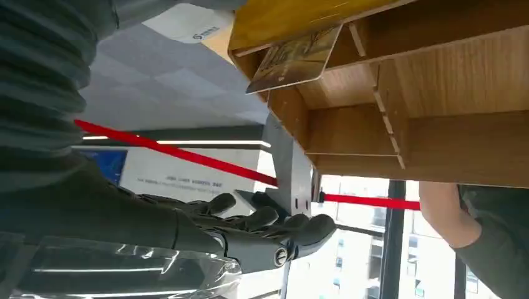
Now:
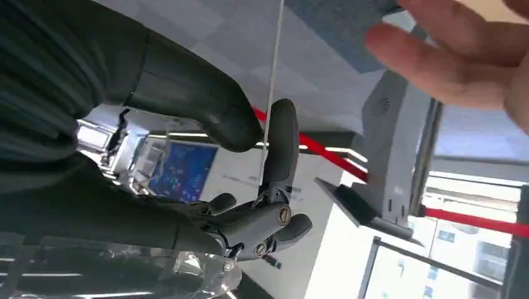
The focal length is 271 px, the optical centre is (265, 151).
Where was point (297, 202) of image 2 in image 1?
hidden
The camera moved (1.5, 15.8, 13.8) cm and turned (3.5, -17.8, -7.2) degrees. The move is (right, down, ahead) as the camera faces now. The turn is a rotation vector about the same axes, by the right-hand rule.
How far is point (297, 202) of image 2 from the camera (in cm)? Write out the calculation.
Match in image 1: hidden, so can't triangulate
Depth ≈ 323.4 cm
